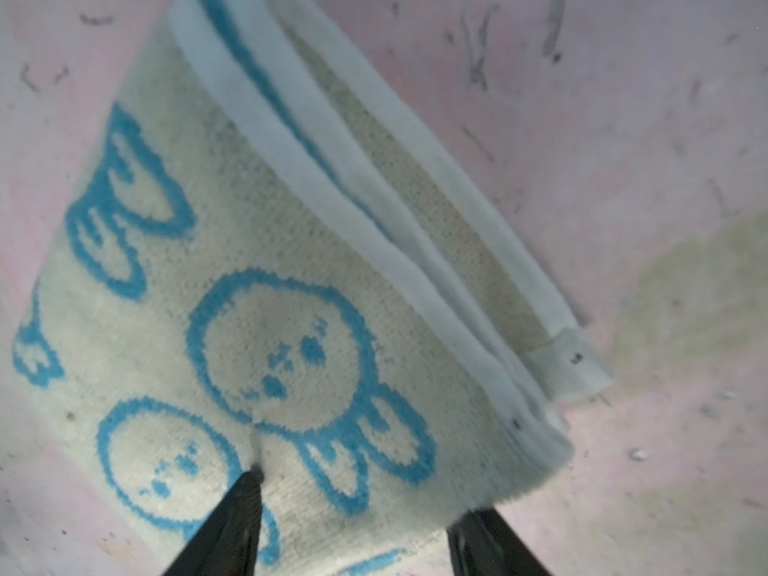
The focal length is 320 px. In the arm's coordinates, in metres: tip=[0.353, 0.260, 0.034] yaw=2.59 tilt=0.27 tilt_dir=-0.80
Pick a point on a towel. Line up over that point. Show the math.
Towel: pixel (293, 305)
Spot straight below the gripper: (352, 462)
Error right in the picture: about -0.019 m
Error up in the picture: about 0.046 m
Picture right, in the arm's axes = (cos(yaw), sin(yaw)) = (cos(2.59), sin(2.59)) = (-0.852, 0.524)
Picture up, in the arm's axes = (-sin(yaw), cos(yaw)) = (-0.524, -0.852)
Move = error right * picture right + error up * picture up = -0.019 * (-0.852, 0.524) + 0.046 * (-0.524, -0.852) = (-0.008, -0.049) m
Target = tip + move = (0.353, 0.260) + (-0.008, -0.049) = (0.345, 0.211) m
Length of the move = sqrt((-0.008)^2 + (-0.049)^2) = 0.050 m
Lined up before moving (within 0.02 m)? 0.050 >= 0.02, so no
